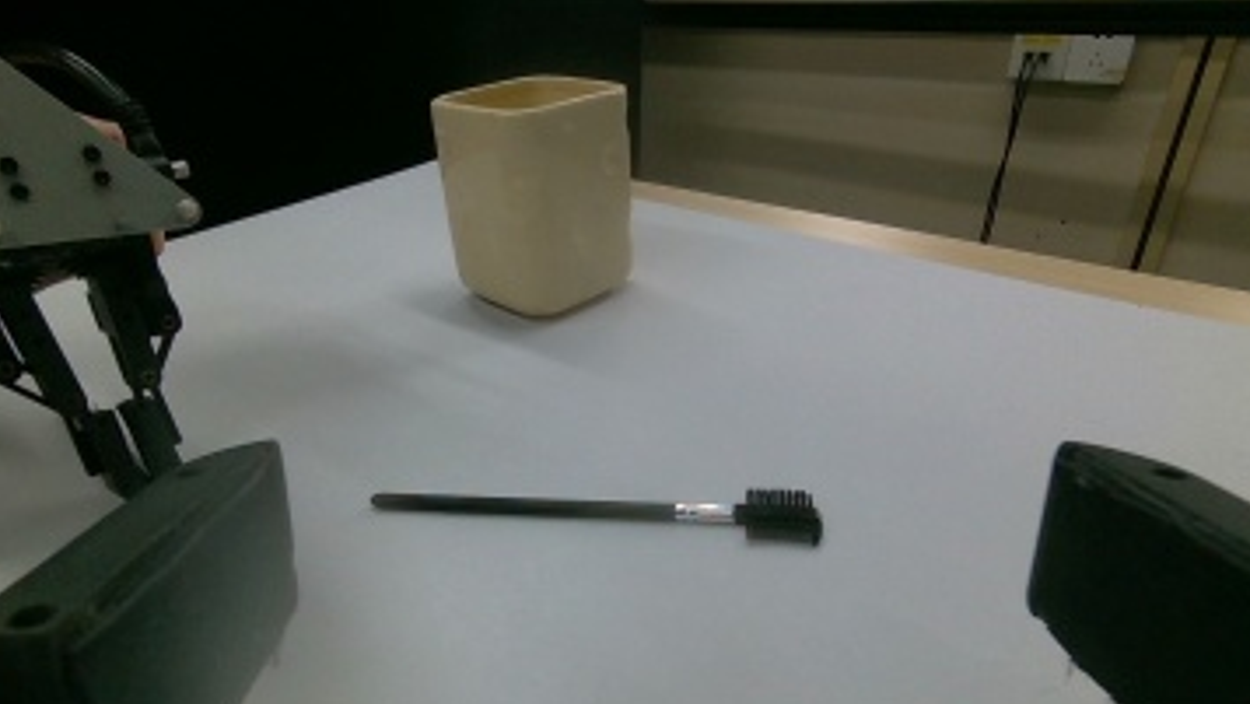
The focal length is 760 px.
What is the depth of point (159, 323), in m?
0.29
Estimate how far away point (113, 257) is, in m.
0.28
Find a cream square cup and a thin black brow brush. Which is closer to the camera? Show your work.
Cream square cup: at (533, 131), depth ≈ 35.8 cm
Thin black brow brush: at (775, 513), depth ≈ 26.2 cm
Depths: 26.2 < 35.8
Closer to the camera: thin black brow brush
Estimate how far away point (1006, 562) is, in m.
0.24
